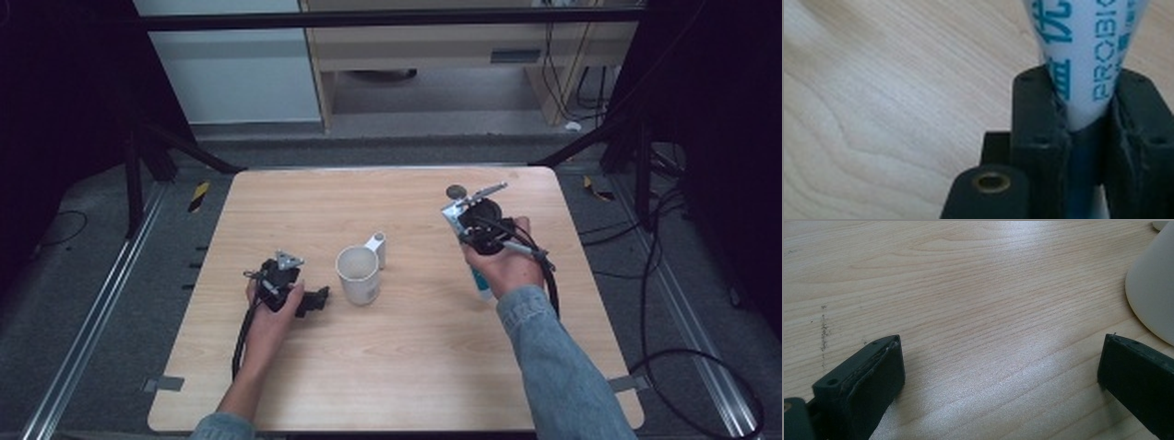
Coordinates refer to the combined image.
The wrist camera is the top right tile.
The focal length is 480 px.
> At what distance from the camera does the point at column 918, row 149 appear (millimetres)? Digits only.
236
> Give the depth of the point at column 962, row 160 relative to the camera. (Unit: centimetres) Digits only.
23.5
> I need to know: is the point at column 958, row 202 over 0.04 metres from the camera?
Yes.
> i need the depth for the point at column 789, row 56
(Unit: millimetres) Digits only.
247
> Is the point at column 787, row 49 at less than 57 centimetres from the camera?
Yes.
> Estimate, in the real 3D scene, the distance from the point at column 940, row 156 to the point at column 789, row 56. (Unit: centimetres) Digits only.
8.9
